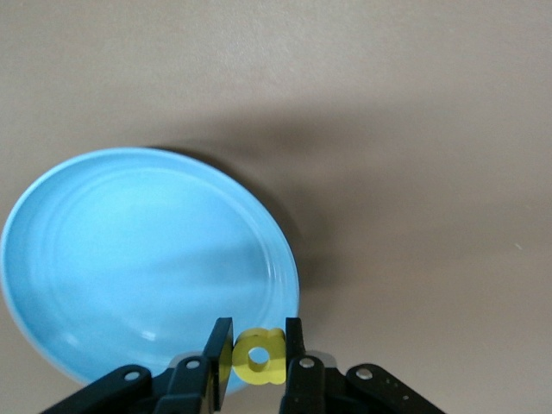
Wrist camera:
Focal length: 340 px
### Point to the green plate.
I'd need a view that shows the green plate, and this one doesn't.

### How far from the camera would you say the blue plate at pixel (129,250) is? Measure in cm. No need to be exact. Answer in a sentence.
In camera coordinates, the blue plate at pixel (129,250) has a depth of 23 centimetres.

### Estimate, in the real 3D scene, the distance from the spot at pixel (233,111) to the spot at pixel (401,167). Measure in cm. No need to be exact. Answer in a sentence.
The estimated distance from the spot at pixel (401,167) to the spot at pixel (233,111) is 12 centimetres.

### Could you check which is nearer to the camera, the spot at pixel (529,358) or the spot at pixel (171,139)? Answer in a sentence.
Depth-wise, of the spot at pixel (529,358) and the spot at pixel (171,139), the nearer is the spot at pixel (171,139).

